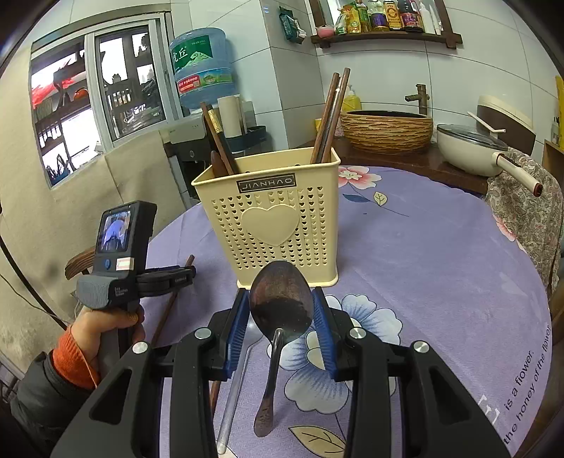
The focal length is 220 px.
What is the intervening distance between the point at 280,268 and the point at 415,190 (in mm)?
439

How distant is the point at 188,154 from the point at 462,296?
1035mm

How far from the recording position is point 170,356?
6.9 cm

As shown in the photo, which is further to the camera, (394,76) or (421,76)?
(394,76)

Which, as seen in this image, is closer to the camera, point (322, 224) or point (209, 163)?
point (322, 224)

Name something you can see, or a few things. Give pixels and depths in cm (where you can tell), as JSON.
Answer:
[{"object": "metal spoon", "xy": [280, 310], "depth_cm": 11.2}, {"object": "cream utensil holder", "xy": [271, 215], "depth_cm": 20.7}, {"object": "purple worktop", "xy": [441, 264], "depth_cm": 23.9}, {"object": "clear utensil", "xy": [234, 384]}]

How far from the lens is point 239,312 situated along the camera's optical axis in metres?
0.099

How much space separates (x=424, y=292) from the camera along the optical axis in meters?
0.215

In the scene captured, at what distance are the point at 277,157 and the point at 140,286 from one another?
0.201 metres

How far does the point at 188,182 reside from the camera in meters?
1.014

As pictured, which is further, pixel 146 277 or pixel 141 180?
pixel 141 180

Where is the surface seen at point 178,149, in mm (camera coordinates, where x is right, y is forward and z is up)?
(-489, 889, 419)

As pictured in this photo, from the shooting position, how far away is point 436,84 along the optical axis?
612mm

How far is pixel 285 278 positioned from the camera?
11.7 centimetres

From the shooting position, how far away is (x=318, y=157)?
22.2 cm

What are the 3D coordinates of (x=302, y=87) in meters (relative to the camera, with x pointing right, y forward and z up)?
(0.100, 0.850, 0.718)

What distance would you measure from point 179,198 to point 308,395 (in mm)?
1108

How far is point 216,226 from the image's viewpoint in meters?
0.223
